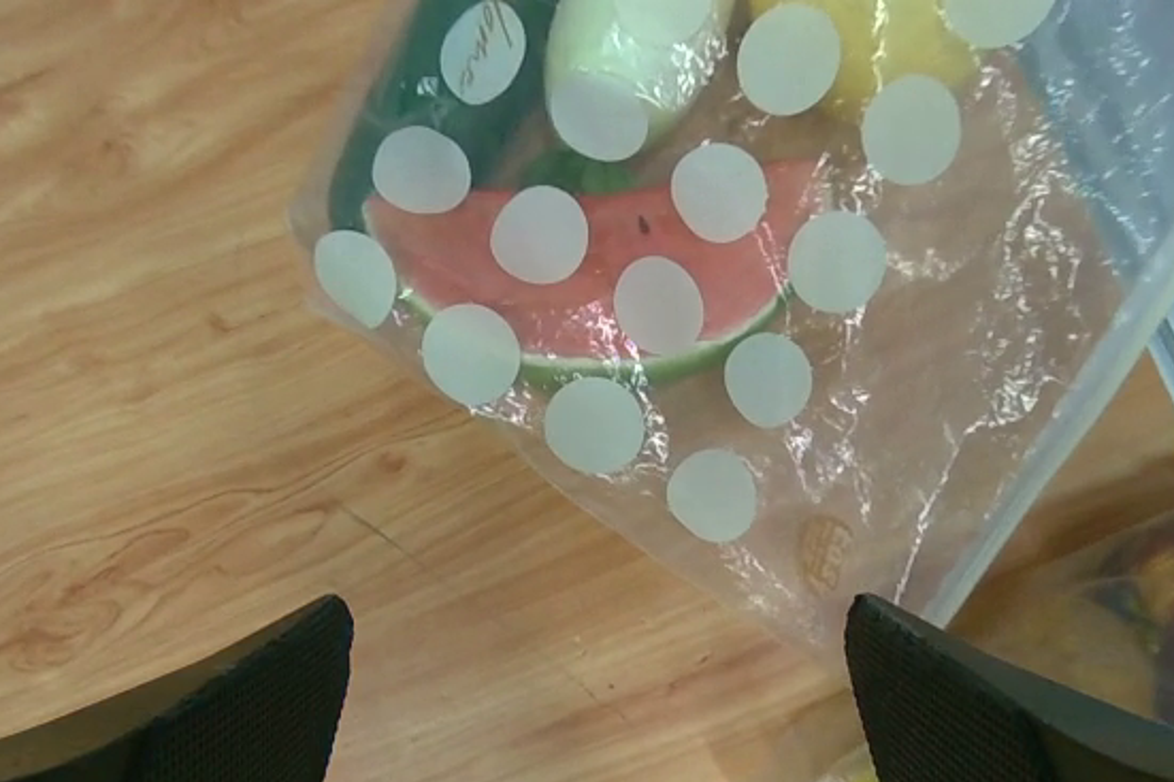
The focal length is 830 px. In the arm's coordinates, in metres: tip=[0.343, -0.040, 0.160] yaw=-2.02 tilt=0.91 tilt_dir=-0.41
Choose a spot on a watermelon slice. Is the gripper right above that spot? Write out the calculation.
Watermelon slice: pixel (427, 256)
Where the gripper would land: (622, 585)
Gap right in the picture ≈ -0.055 m
Gap up in the picture ≈ 0.099 m
Picture right, in the arm's axes = (cos(yaw), sin(yaw)) = (cos(-2.02), sin(-2.02)) = (-0.434, -0.901)
Picture up, in the arm's axes = (-sin(yaw), cos(yaw)) = (0.901, -0.434)
Move = gap right × picture right + gap up × picture up = -0.055 × (-0.434, -0.901) + 0.099 × (0.901, -0.434) = (0.113, 0.007) m
New position = tip + move = (0.343, -0.040) + (0.113, 0.007) = (0.456, -0.033) m
Length of the move = √(0.113² + 0.007²) = 0.113 m
Lined up (within 0.02 m)? 0.113 ≥ 0.02, so no
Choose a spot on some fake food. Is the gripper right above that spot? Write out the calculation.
Fake food: pixel (614, 214)
Where the gripper would land: (622, 585)
Gap right in the picture ≈ -0.001 m
Gap up in the picture ≈ 0.114 m
Picture right, in the arm's axes = (cos(yaw), sin(yaw)) = (cos(-2.02), sin(-2.02)) = (-0.434, -0.901)
Picture up, in the arm's axes = (-sin(yaw), cos(yaw)) = (0.901, -0.434)
Move = gap right × picture right + gap up × picture up = -0.001 × (-0.434, -0.901) + 0.114 × (0.901, -0.434) = (0.103, -0.049) m
New position = tip + move = (0.343, -0.040) + (0.103, -0.049) = (0.446, -0.089) m
Length of the move = √(0.103² + (-0.049)²) = 0.114 m
Lined up (within 0.02 m)? 0.114 ≥ 0.02, so no
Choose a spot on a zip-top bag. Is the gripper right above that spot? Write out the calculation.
Zip-top bag: pixel (934, 408)
Where the gripper would land: (622, 585)
Gap right in the picture ≈ 0.101 m
Gap up in the picture ≈ 0.059 m
Picture right, in the arm's axes = (cos(yaw), sin(yaw)) = (cos(-2.02), sin(-2.02)) = (-0.434, -0.901)
Picture up, in the arm's axes = (-sin(yaw), cos(yaw)) = (0.901, -0.434)
Move = gap right × picture right + gap up × picture up = 0.101 × (-0.434, -0.901) + 0.059 × (0.901, -0.434) = (0.009, -0.117) m
New position = tip + move = (0.343, -0.040) + (0.009, -0.117) = (0.352, -0.157) m
Length of the move = √(0.009² + (-0.117)²) = 0.117 m
Lined up (within 0.02 m)? 0.117 ≥ 0.02, so no
